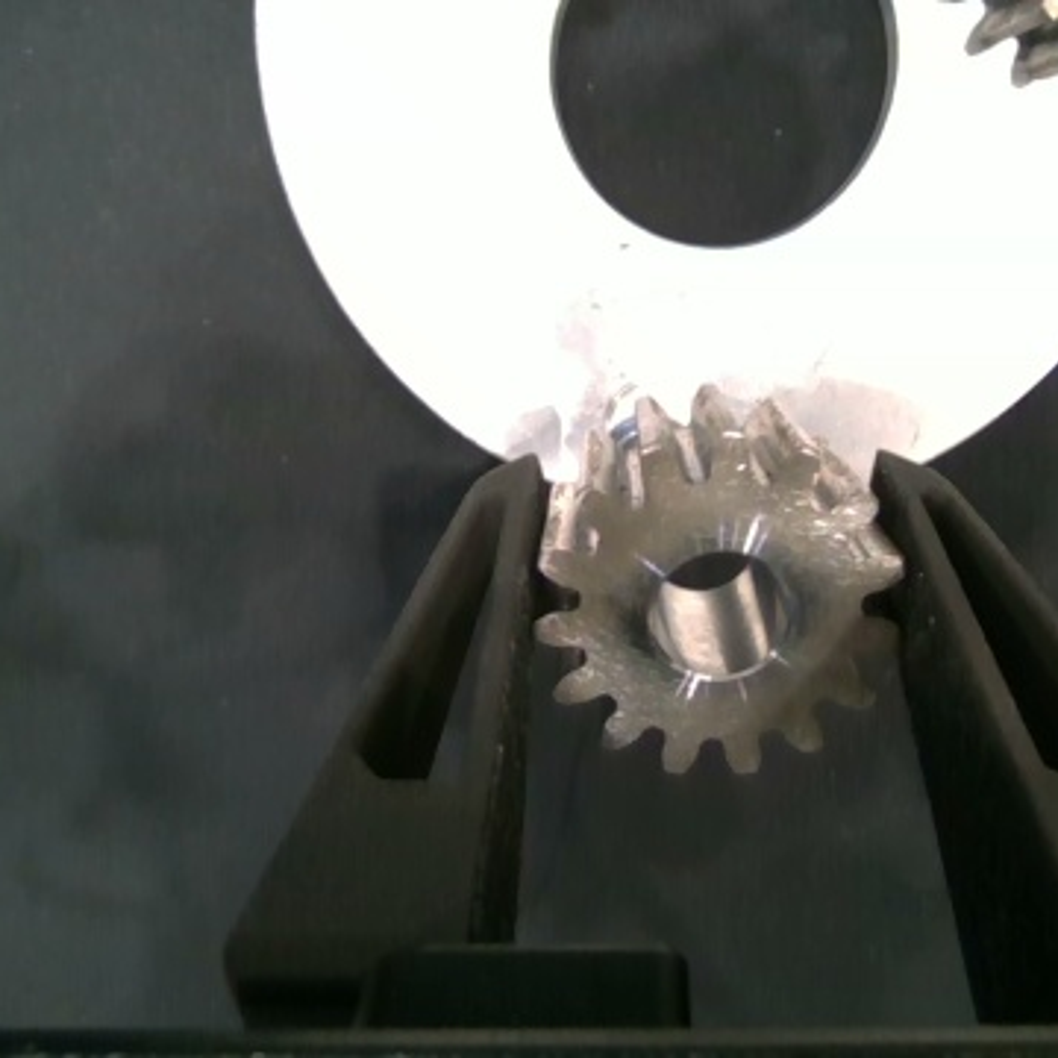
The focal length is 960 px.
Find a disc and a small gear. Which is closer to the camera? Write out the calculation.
Disc: at (891, 318), depth ≈ 14.9 cm
Small gear: at (715, 545), depth ≈ 10.3 cm
Comparison: 10.3 < 14.9
Answer: small gear
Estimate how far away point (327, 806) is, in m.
0.073
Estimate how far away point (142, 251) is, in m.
0.159
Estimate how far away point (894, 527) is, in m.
0.109
